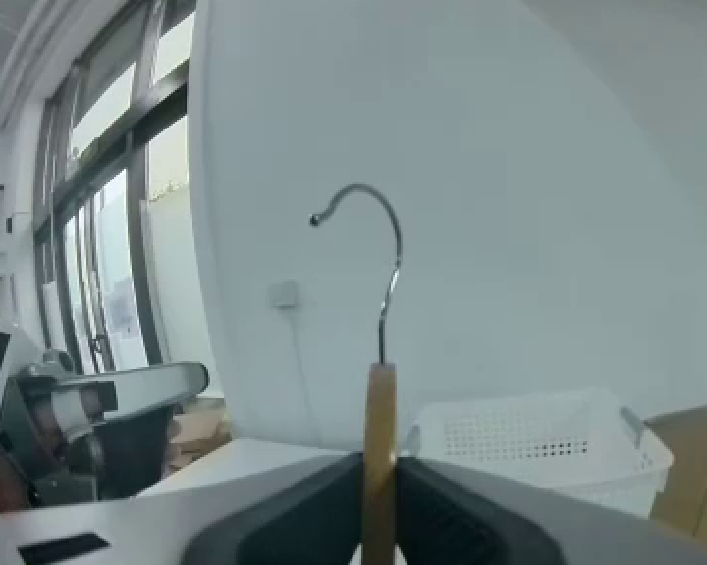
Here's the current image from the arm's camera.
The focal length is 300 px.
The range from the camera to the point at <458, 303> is 30.6 in.
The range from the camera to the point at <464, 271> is 30.3 in.
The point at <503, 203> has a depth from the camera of 28.6 in.
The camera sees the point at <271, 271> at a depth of 39.3 in.
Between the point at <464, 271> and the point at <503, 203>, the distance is 8.5 in.
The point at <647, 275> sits 22.9 in from the camera.
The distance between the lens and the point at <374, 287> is 34.2 in.
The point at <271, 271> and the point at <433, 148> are 25.2 in apart.
